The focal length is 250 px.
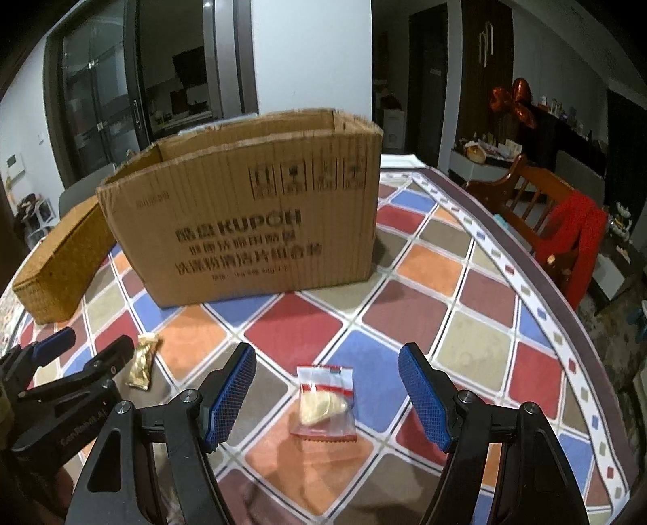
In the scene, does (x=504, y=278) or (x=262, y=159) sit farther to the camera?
(x=504, y=278)

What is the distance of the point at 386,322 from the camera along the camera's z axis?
21.8cm

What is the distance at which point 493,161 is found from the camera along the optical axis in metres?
1.705

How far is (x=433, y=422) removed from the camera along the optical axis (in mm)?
74

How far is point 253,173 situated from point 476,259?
0.275 meters

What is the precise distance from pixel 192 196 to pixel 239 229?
0.151 ft

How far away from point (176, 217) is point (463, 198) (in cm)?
45.1

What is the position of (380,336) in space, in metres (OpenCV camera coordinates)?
(0.046, 0.051, 0.208)

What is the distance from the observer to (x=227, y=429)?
7.4 cm

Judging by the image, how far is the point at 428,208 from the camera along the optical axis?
14.56 inches

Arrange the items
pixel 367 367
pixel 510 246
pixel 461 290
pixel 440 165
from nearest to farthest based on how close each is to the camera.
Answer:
pixel 367 367, pixel 461 290, pixel 510 246, pixel 440 165

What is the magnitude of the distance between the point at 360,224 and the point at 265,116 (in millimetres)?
181

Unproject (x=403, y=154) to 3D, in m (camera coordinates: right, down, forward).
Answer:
(1.016, -1.658, 2.946)

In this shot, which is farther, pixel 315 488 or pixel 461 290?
pixel 461 290

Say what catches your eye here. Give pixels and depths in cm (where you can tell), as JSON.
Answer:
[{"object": "cardboard box", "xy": [251, 226], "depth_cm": 18.2}, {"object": "clear snack bag", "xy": [326, 400]}]

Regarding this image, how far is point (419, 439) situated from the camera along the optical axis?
0.142 meters

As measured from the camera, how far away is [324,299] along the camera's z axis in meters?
0.240

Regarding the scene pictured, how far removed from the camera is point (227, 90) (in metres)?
1.038
